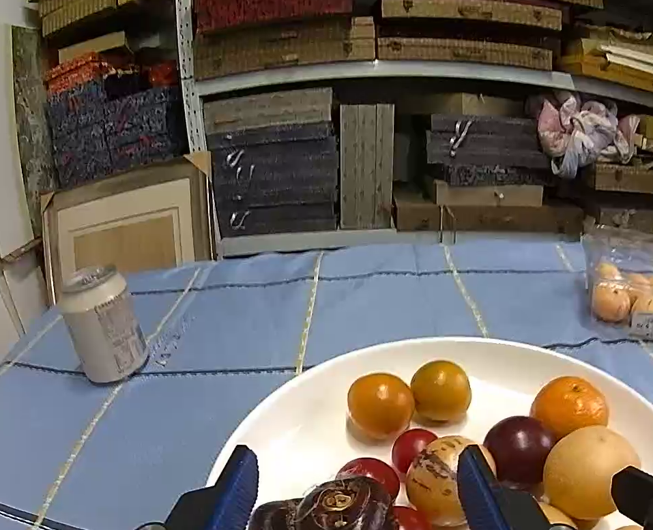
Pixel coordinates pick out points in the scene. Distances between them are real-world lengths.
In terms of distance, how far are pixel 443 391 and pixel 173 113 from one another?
1.325 metres

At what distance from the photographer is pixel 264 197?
51.84 inches

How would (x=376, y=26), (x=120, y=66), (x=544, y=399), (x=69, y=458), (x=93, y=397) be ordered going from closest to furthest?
(x=544, y=399), (x=69, y=458), (x=93, y=397), (x=376, y=26), (x=120, y=66)

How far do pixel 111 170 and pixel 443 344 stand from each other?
141.5 cm

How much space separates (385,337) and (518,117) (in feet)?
3.940

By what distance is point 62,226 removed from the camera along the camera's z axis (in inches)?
48.87

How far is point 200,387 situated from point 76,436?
111 millimetres

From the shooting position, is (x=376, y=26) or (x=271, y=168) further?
(x=271, y=168)

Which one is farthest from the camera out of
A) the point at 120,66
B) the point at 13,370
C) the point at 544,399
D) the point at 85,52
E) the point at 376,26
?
the point at 120,66

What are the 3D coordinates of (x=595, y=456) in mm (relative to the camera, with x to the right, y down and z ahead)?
(114, 76, 137)

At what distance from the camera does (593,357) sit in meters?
0.294

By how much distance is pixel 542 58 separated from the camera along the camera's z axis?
105.8 cm

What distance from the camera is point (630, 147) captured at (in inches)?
41.02

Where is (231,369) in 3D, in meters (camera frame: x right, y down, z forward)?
(-0.079, 0.083, 0.331)

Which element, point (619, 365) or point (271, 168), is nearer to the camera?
point (619, 365)

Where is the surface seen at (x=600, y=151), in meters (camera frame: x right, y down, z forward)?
(0.820, -0.392, 1.065)

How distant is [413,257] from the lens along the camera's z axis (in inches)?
20.20

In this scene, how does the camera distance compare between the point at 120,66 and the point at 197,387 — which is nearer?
the point at 197,387

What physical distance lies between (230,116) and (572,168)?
103.5 cm

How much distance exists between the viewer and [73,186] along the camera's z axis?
127.9 centimetres

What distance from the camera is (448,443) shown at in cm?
17.0

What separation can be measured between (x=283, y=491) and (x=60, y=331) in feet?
1.211

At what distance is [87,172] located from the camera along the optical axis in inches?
52.79
